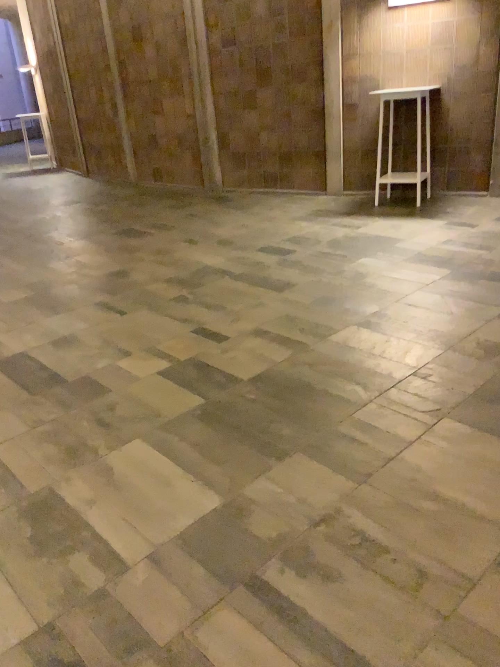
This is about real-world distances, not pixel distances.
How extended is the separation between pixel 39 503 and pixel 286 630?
1075mm

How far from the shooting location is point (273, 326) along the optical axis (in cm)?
343

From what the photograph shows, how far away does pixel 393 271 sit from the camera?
4.23m

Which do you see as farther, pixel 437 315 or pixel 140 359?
pixel 437 315

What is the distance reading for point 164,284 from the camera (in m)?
4.36

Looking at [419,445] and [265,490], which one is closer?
[265,490]

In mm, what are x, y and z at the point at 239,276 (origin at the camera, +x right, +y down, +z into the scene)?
(-74, -397, 4395)

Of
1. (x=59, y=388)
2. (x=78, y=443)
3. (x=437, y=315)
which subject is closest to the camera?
(x=78, y=443)

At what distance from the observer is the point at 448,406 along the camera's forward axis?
2.44 meters

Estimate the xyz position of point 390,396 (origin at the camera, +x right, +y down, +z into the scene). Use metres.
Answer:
(0.66, 0.32, 2.57)

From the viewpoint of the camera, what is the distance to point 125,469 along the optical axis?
7.30 feet

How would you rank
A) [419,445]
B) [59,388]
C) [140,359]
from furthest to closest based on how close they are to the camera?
[140,359] > [59,388] > [419,445]

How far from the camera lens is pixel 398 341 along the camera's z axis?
121 inches

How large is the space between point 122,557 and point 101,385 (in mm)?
1241

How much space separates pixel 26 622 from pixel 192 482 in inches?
28.5

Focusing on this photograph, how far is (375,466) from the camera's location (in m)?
2.11

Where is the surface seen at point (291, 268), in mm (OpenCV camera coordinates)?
(346, -467, 4477)

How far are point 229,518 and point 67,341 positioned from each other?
198cm

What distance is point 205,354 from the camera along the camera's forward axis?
3.13m

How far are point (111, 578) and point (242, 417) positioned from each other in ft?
3.15

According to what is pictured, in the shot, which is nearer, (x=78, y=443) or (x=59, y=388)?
(x=78, y=443)

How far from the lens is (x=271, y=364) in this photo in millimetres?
2949

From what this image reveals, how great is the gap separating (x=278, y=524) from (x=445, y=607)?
0.57m
